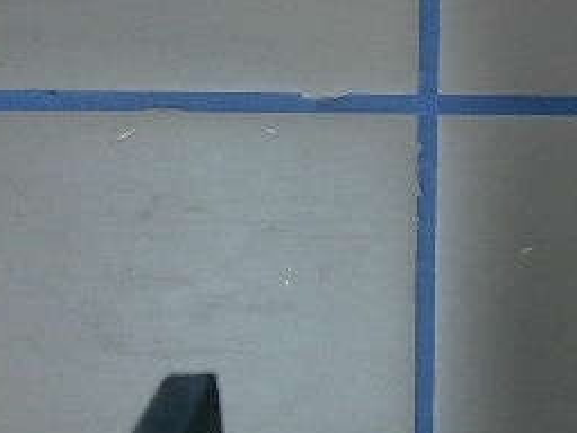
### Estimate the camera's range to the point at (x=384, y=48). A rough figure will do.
Approx. 531 mm.

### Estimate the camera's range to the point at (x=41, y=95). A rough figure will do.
Approx. 562 mm.

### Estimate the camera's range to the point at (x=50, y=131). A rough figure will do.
Approx. 564 mm.

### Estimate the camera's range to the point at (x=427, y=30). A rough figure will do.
Approx. 526 mm.

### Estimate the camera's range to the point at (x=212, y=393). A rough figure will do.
Approx. 145 mm.

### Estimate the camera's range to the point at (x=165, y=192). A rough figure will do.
Approx. 559 mm.

